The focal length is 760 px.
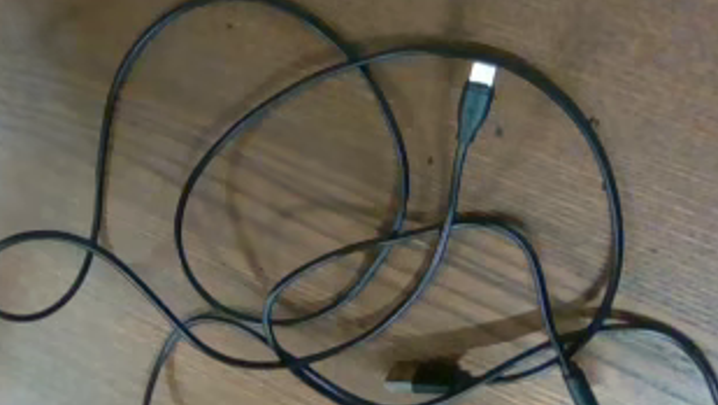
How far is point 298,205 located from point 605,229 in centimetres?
11.9

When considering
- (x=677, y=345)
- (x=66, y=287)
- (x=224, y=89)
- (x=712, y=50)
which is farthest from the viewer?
(x=66, y=287)

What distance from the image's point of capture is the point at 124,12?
1.070ft

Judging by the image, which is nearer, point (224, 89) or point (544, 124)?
point (544, 124)

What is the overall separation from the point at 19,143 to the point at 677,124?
28.3 centimetres

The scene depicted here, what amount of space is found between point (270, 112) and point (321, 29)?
0.040 metres

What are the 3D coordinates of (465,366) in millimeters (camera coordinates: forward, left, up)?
(323, -43, -68)

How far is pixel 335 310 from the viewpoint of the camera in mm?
330

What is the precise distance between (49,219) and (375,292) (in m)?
0.165

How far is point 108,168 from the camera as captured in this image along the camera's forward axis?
1.125ft

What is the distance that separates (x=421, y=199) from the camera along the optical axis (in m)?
0.313

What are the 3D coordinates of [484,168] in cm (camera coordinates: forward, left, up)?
(30.5, -4.6, 1.3)

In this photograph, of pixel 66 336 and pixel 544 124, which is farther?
pixel 66 336

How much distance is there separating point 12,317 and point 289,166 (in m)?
0.178

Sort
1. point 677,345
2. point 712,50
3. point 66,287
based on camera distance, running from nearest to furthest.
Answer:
point 712,50 → point 677,345 → point 66,287

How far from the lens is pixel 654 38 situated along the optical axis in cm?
28.4

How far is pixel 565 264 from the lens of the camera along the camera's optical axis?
0.306 m

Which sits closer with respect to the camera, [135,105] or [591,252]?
[591,252]

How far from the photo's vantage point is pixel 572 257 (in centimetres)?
30.5

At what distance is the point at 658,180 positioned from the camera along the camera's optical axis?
11.54 inches

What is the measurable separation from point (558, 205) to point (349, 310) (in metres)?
0.094

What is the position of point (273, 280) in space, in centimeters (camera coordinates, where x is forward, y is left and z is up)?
(33.5, 3.9, -3.5)

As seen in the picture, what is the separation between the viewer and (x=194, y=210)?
0.337m
